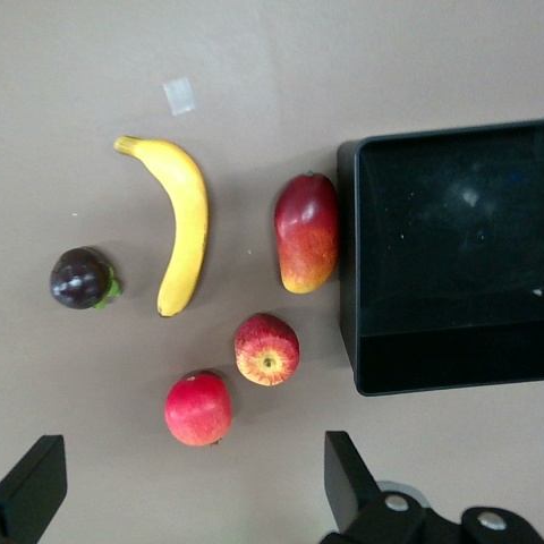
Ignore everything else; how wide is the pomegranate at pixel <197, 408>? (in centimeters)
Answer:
7.2 centimetres.
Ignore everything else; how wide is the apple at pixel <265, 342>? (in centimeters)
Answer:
6.5 centimetres.
